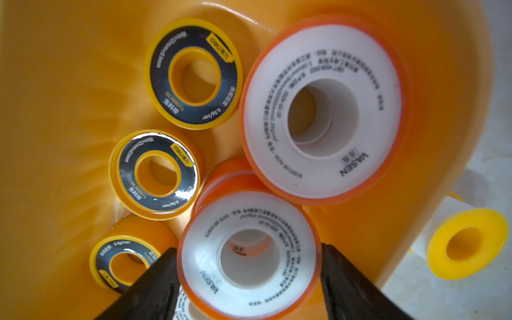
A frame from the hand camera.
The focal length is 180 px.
**For alignment with the orange-rimmed white-faced spool located at (x=333, y=57), what lateral step should the arm take?**
0.034 m right

**In which lateral direction, left or right, does the orange-rimmed sealing tape spool located at (x=157, y=199) sit relative to the gripper?**
Left

**How far vertically does the orange-rimmed sealing tape spool located at (x=157, y=199) sit from the gripper's forward line, in the gripper's own frame?**
0.010 m up

**What forward advance puts the fingertips level with the orange-rimmed white-faced spool located at (x=333, y=57)?**
About 0.022 m

**Would the hand remain short of the orange-rimmed sealing tape spool located at (x=157, y=199) following a 0.062 m forward move along its axis? Reply YES or NO.**
NO

